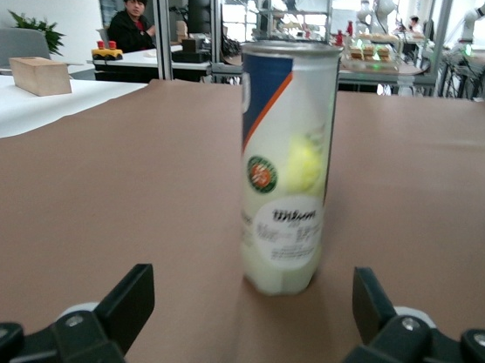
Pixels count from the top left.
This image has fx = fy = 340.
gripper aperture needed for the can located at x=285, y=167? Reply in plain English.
Side to side, the width of the can located at x=285, y=167 is about 0.065 m.
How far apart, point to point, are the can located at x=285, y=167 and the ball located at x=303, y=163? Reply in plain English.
The segment joining the can located at x=285, y=167 and the ball located at x=303, y=163 has a length of 0.014 m.
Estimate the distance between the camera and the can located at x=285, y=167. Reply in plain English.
From where the picture was taken, the can located at x=285, y=167 is about 0.242 m away.
